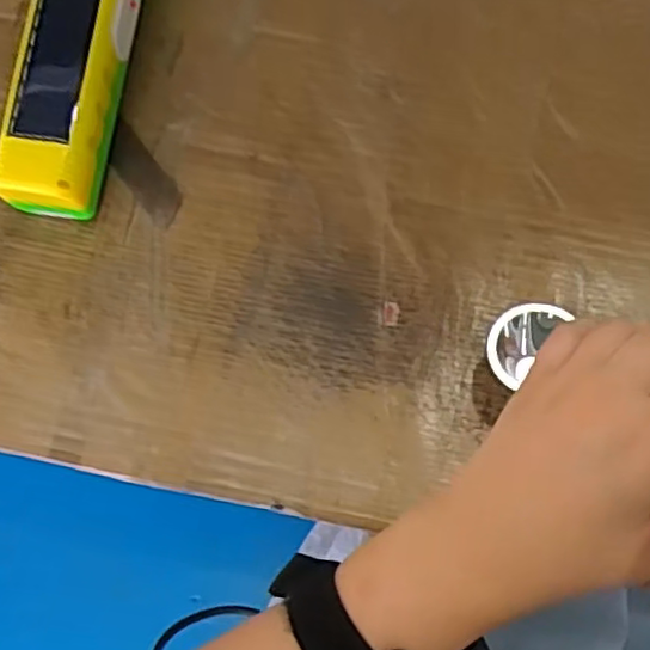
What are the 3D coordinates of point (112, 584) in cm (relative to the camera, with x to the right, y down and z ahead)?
(-43.9, 54.5, 166.4)

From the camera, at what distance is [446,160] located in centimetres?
39.4

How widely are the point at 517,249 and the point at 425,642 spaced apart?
193 millimetres

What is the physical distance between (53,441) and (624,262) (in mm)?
280

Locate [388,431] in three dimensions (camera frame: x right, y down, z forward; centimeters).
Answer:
(2.9, 4.8, 35.2)

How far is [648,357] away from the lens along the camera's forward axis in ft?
0.937

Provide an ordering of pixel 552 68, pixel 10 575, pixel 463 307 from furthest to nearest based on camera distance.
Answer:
1. pixel 10 575
2. pixel 552 68
3. pixel 463 307

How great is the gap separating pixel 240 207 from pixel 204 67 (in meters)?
0.081

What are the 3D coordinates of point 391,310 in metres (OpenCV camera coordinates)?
(0.032, -0.007, 0.372)

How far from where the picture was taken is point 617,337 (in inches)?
11.83

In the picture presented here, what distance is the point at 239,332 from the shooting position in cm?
38.0

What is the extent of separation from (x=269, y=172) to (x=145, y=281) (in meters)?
0.081

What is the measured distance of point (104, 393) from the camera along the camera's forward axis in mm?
379

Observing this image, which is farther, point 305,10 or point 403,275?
point 305,10

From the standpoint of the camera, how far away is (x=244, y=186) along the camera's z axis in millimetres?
405

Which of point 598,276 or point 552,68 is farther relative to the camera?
point 552,68

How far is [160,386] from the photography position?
1.234ft

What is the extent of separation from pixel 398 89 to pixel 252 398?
175 millimetres

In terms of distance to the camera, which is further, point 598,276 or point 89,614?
point 89,614

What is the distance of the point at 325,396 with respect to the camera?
363 mm

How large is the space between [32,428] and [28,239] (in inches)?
3.70

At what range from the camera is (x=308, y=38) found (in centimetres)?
43.0

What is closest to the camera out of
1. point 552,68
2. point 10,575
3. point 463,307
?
point 463,307
